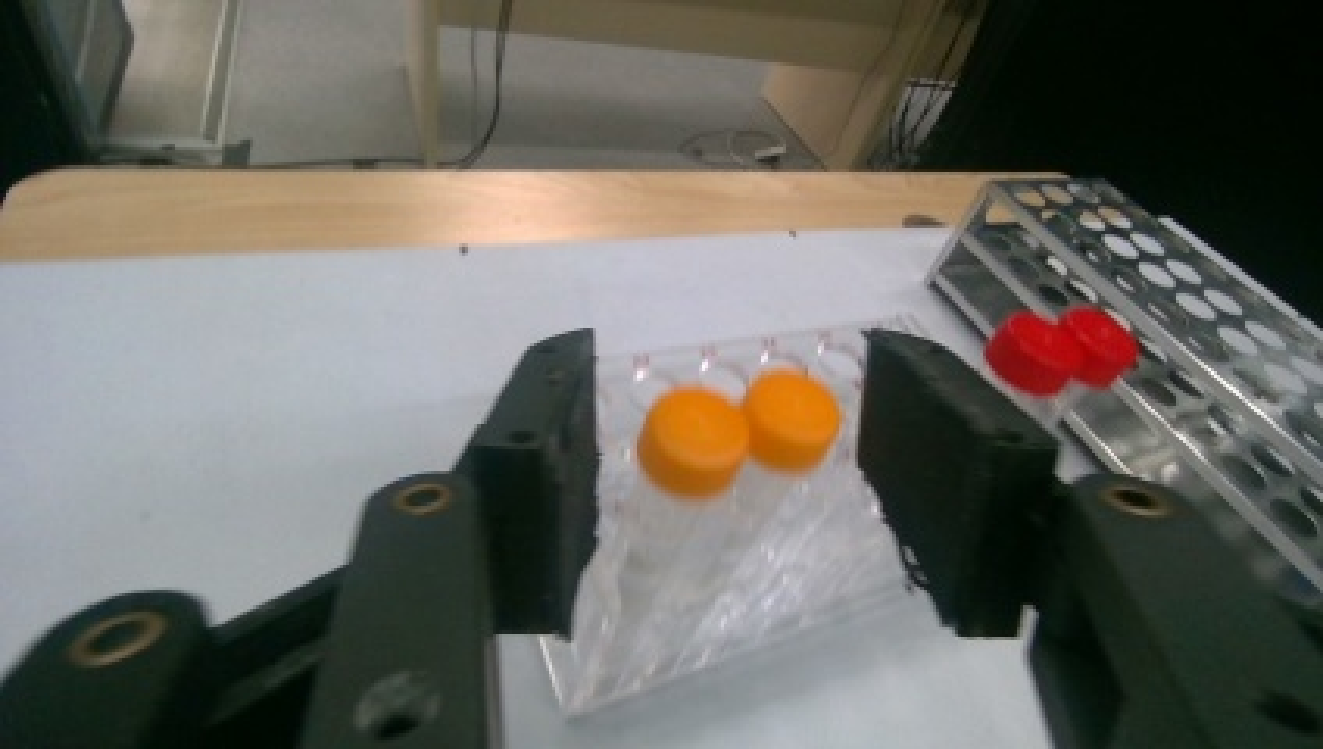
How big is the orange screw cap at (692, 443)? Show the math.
True size ≈ 2.2 cm
Edge pixels: (668, 492), (717, 395)
Size in pixels = sqrt((717 - 668)^2 + (492 - 395)^2) = 109 px
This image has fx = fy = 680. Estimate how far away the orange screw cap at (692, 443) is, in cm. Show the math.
Depth = focal length * true size / size in pixels = 680 * 2.2 / 109 = 13.7 cm
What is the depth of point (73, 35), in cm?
116.9
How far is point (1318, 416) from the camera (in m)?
0.275
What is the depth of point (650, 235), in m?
0.421
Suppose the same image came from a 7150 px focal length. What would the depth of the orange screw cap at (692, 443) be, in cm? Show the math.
Depth = focal length * true size / size in pixels = 7150 * 2.2 / 109 = 144.3 cm
